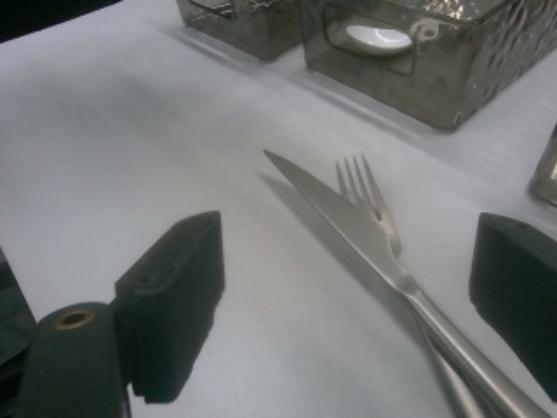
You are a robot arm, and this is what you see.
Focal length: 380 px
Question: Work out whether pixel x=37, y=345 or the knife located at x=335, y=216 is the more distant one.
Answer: knife located at x=335, y=216

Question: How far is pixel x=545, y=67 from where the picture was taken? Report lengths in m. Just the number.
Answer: 0.28

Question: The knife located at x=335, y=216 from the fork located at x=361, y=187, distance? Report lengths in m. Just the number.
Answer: 0.04

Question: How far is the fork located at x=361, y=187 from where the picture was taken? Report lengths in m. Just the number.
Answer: 0.23

